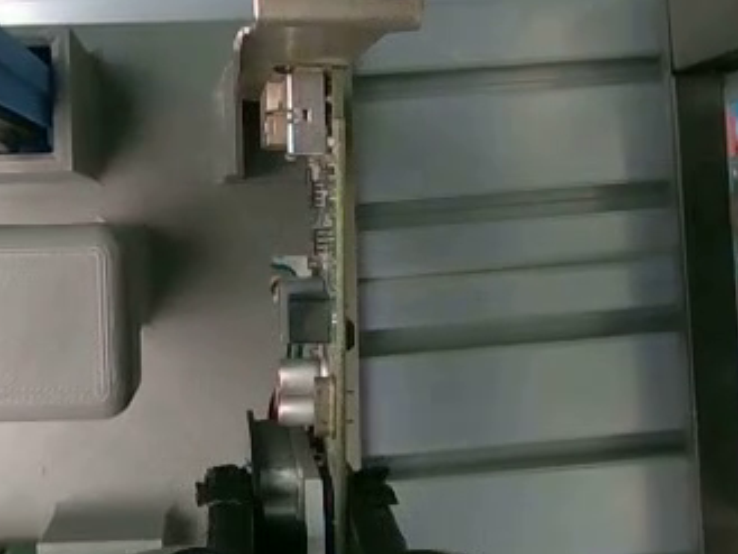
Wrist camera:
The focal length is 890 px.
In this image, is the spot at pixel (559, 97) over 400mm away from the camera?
no
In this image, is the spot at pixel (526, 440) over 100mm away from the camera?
yes
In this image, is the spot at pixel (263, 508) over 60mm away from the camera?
yes
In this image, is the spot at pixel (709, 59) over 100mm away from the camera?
yes
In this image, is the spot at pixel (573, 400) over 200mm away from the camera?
yes
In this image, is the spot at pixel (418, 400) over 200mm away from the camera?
yes
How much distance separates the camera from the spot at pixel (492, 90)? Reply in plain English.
Somewhere near 280mm.
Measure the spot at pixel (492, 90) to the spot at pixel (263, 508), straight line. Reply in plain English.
Straight line: 176mm.
